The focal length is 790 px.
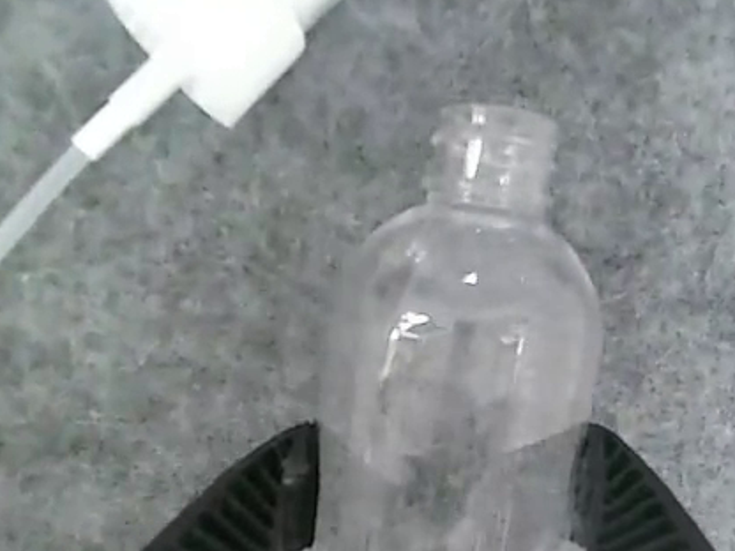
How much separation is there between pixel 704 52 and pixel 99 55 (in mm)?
105

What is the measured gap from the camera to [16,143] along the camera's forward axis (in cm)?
12.7

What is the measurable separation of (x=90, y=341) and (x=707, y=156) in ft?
0.377

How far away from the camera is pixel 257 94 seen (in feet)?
0.401

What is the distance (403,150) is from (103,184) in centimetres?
4.8

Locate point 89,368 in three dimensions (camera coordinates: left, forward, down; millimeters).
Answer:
(44, 131, 15)

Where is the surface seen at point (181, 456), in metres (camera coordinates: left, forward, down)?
(0.031, 0.135, 0.030)

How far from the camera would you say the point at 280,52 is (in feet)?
0.391

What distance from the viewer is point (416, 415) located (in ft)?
0.409

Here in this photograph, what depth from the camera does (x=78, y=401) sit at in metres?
0.131

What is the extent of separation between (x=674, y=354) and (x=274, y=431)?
7.8cm

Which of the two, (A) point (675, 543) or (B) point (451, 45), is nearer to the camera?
(A) point (675, 543)

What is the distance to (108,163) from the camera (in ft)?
0.424

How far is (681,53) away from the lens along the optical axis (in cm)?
14.6

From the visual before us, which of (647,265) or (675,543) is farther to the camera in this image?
(647,265)

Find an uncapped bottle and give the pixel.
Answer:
(463, 347)

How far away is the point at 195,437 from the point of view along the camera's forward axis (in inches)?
5.31
